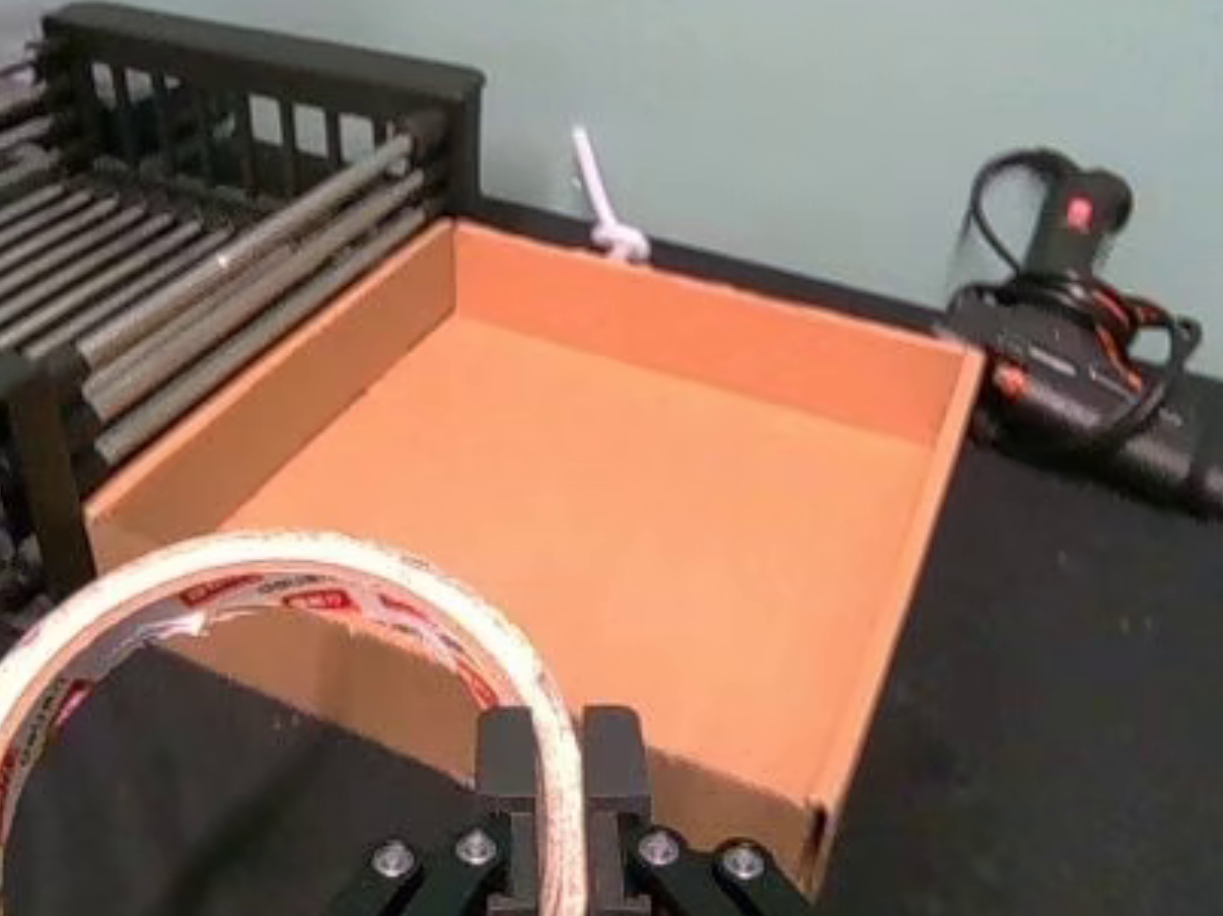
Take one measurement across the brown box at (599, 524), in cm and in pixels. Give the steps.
Real span ≈ 20.1 cm
Opposite edges: (212, 400), (901, 622)
Apparent span = √((901 - 212)² + (622 - 400)²) = 724 px
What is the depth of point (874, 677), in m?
0.27
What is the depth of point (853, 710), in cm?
26.1
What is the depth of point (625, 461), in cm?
39.7
